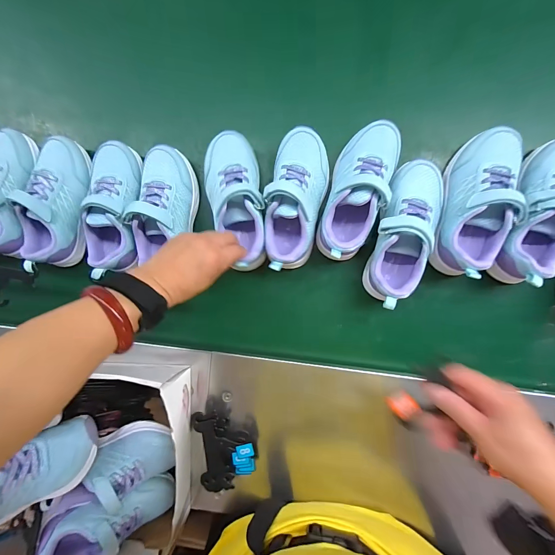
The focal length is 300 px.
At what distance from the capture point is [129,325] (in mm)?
272

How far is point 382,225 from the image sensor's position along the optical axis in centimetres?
36.0

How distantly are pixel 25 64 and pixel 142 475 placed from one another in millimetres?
665

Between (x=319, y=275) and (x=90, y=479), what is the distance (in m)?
0.392

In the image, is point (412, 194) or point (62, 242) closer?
point (412, 194)

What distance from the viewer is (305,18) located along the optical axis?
447mm

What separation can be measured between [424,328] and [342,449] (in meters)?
0.227

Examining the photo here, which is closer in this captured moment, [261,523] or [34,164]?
[261,523]

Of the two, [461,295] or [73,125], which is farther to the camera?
[73,125]

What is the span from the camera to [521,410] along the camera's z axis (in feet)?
0.825

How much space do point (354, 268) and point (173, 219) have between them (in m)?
0.264

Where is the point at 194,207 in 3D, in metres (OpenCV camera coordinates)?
(-0.125, -0.105, 0.445)

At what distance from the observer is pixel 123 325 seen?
268 mm

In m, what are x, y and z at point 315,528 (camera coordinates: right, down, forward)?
(0.041, 0.272, 0.320)

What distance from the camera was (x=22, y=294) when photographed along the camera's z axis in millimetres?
435

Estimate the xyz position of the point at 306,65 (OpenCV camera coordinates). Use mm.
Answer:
(46, -337, 471)

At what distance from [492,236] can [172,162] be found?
0.440 metres

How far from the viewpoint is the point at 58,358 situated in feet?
0.737

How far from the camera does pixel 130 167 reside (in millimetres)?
425

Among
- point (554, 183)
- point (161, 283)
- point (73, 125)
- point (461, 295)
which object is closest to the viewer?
point (161, 283)

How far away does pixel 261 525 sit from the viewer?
0.354 meters

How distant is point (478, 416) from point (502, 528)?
102 millimetres

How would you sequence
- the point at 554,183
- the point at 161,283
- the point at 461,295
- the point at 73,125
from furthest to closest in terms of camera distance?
the point at 73,125 > the point at 461,295 > the point at 554,183 > the point at 161,283
